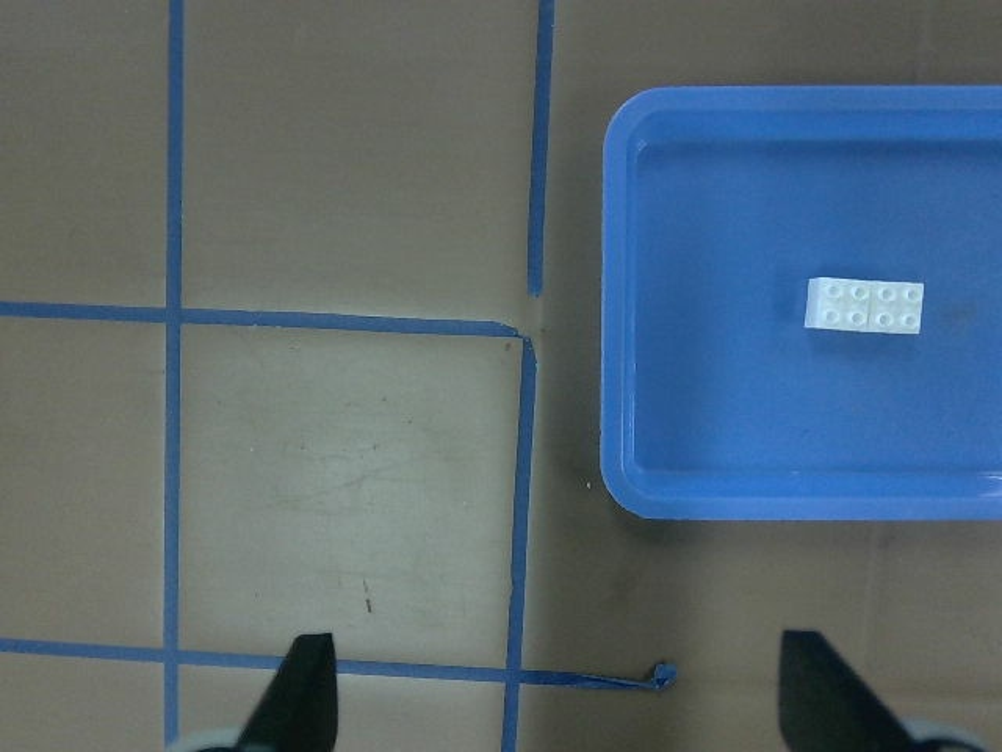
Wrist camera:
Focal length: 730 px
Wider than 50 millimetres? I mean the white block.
no

